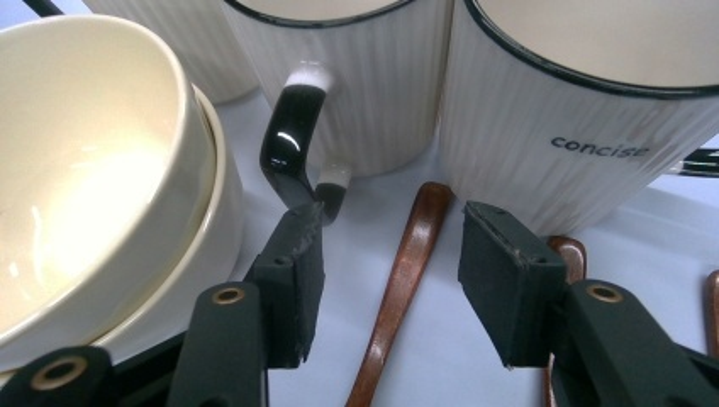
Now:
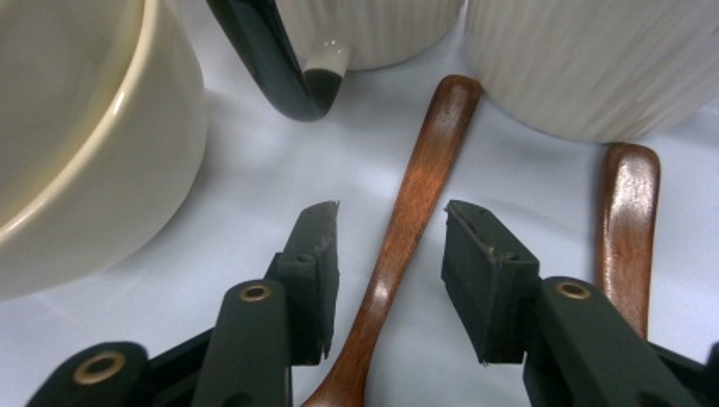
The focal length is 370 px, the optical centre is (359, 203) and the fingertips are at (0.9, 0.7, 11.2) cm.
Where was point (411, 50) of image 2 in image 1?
[397, 161]
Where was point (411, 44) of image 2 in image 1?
[397, 157]
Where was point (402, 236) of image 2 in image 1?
[393, 310]
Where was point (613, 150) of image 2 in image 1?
[551, 240]
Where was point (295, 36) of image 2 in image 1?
[312, 157]
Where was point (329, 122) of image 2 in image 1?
[336, 225]
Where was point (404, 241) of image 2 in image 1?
[394, 314]
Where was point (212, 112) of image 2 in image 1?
[247, 207]
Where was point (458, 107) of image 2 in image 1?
[434, 209]
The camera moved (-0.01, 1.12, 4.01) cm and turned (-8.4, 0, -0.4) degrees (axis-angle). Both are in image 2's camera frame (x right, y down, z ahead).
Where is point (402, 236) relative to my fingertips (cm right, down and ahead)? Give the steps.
Match in image 1: (393, 310)
Lens distortion: small
With the camera's turn undone = (393, 310) rotated by (8.4, 0, 0.4) degrees = (391, 253)
Disparity in y = 253 - 236 = 17 px
Pixels from centre = 253 - 203 = 50 px
Depth = (focal length * move down - pixels from centre * move ahead) / disparity = (370 * 1.12 - 50 * 4.01) / 17 = (414.4 - 200.5) / 17 = 213.9 / 17 = 12.6 cm
Right of the camera = (x - centre x) * depth / focal length = (402 - 359) * 12.6 / 370 = 1.5 cm
Down from the camera = (y - centre y) * depth / focal length = (236 - 203) * 12.6 / 370 = 1.1 cm
Offset = (right, down, depth) - fingertips = (1.5, 1.1, 12.6) - (0.9, 0.7, 11.2) = (0.6, 0.4, 1.4) cm
Between the fingers? maybe
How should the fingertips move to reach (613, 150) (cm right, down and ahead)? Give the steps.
Match in image 1: (551, 240)
Lens distortion: small
With the camera's turn undone = (551, 240) rotated by (8.4, 0, 0.4) degrees = (550, 187)
Disparity in x = 550 - 613 = -63 px
Pixels from centre = 550 - 359 = 191 px
Depth = (focal length * move right - pixels from centre * move ahead) / disparity = (370 * (-0.01) - 191 * 4.01) / (-63) = (-3.7 - 765.91) / (-63) = -769.61 / (-63) = 12.2 cm
Right of the camera = (x - centre x) * depth / focal length = (613 - 359) * 12.2 / 370 = 8.4 cm
Down from the camera = (y - centre y) * depth / focal length = (150 - 203) * 12.2 / 370 = -1.7 cm
Offset = (right, down, depth) - fingertips = (8.4, -1.7, 12.2) - (0.9, 0.7, 11.2) = (7.5, -2.4, 1.0) cm
Between the fingers? no
